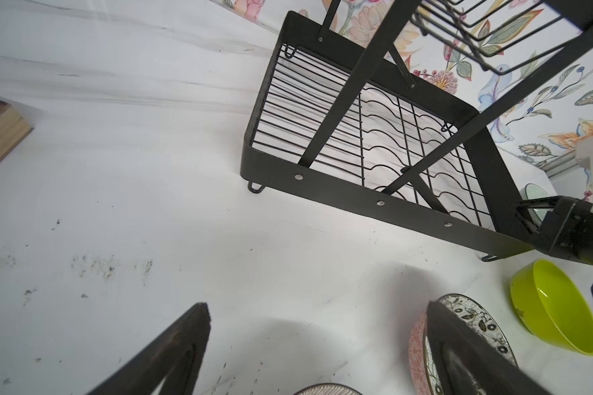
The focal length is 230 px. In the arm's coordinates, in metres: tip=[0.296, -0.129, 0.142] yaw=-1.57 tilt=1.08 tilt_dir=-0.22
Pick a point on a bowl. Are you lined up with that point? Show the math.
Bowl: at (535, 292)
Where the gripper would land if lowered straight down: (258, 332)
Offset right in the image ≈ 0.350 m
Offset up in the image ≈ 0.044 m
Image right, in the arm's axes = (cos(yaw), sin(yaw)) = (cos(-1.57), sin(-1.57)) = (0.001, -1.000)
Image up, in the arm's axes = (-sin(yaw), cos(yaw)) = (1.000, 0.001)
Move = offset right × image right + offset up × image up = 0.350 × (0.001, -1.000) + 0.044 × (1.000, 0.001) = (0.044, -0.350) m
Target = tip + move = (0.296, -0.129) + (0.044, -0.350) = (0.340, -0.479) m
Distance to move = √(0.044² + (-0.350)²) = 0.353 m
Lined up (within 0.02 m)? 0.353 ≥ 0.02, so no
